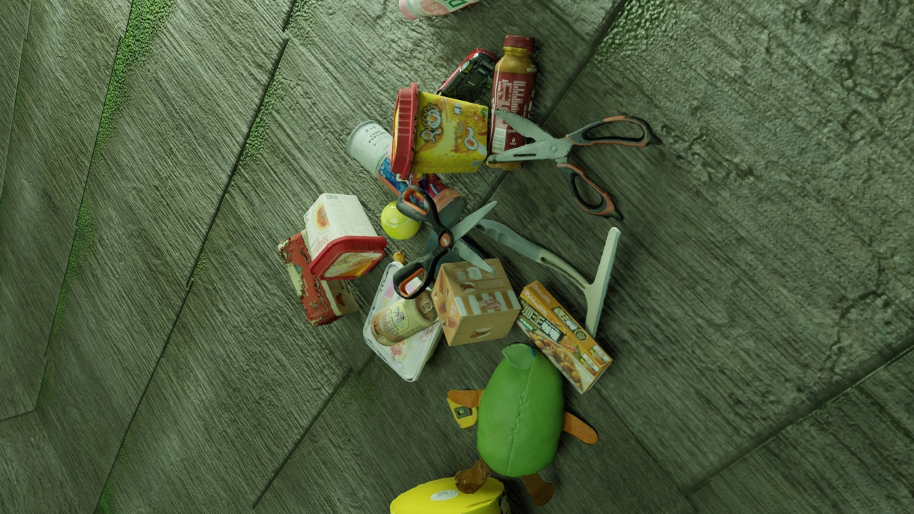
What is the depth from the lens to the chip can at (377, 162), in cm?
102.8
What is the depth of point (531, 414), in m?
0.912
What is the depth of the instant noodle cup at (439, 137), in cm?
90.9
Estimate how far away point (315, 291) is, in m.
1.148
